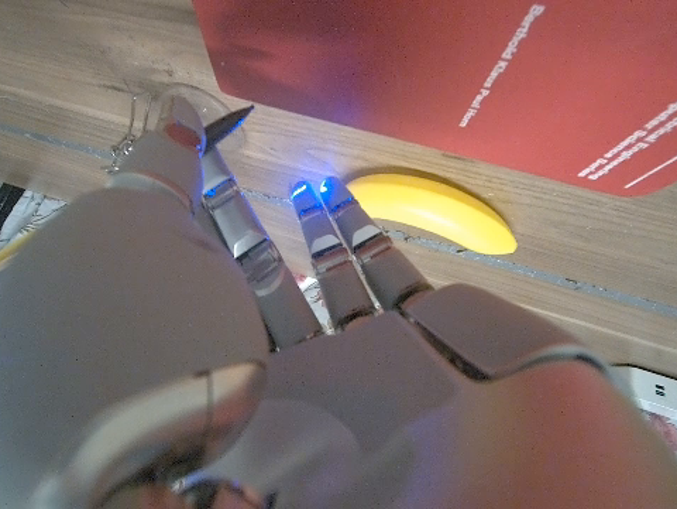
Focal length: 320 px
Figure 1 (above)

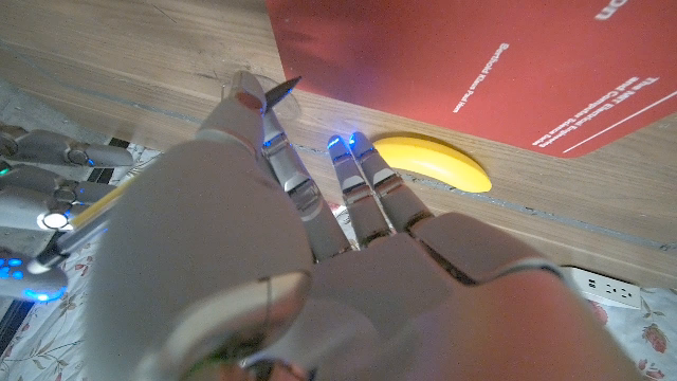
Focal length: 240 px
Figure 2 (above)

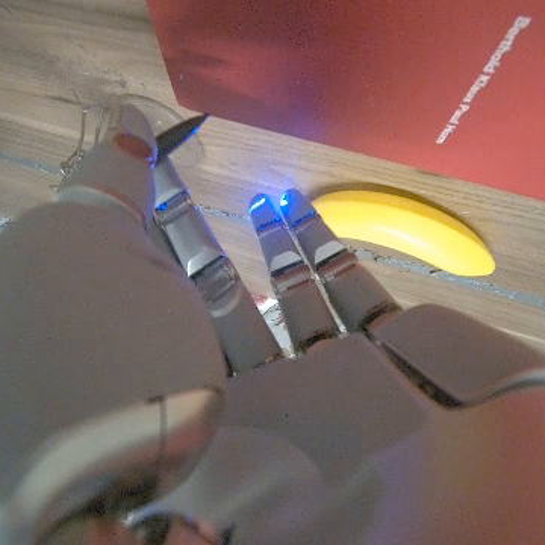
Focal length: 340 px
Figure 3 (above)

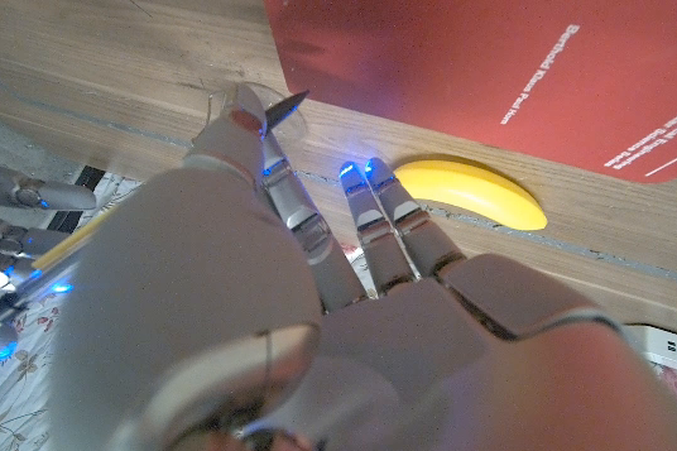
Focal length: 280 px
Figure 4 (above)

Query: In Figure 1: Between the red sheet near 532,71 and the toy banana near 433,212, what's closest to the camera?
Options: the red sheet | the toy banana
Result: the red sheet
